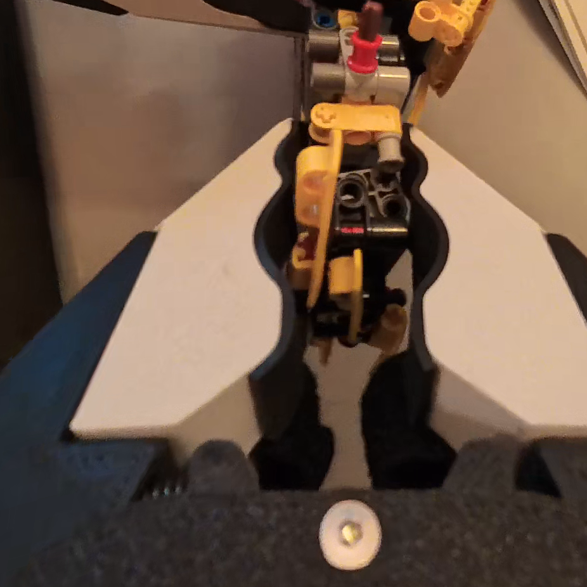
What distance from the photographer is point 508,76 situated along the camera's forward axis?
9.48 inches

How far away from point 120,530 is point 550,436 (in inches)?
1.90

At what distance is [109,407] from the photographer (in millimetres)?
74

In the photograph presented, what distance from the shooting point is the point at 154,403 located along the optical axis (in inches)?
2.88

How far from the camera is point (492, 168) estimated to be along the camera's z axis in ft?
0.791

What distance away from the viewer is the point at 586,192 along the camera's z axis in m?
0.232

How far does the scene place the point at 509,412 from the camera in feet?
0.216

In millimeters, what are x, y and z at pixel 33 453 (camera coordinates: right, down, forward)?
(-30, 17, 70)

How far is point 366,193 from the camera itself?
0.110 m

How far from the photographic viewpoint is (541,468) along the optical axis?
0.210ft

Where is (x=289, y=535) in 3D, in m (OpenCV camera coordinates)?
(0.000, 0.022, 0.056)

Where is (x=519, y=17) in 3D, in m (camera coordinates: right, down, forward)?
(0.125, -0.151, 0.241)

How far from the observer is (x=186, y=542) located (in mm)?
57
